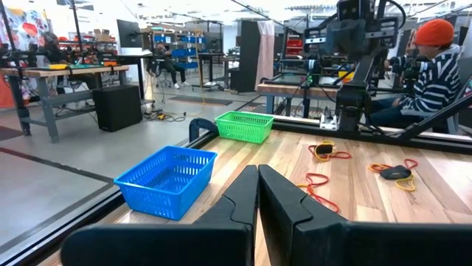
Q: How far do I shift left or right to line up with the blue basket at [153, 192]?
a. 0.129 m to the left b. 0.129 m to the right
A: a. 0.129 m to the left
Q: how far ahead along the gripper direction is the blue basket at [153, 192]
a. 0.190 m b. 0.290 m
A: a. 0.190 m
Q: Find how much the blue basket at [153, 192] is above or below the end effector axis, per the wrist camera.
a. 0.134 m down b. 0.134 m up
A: a. 0.134 m down
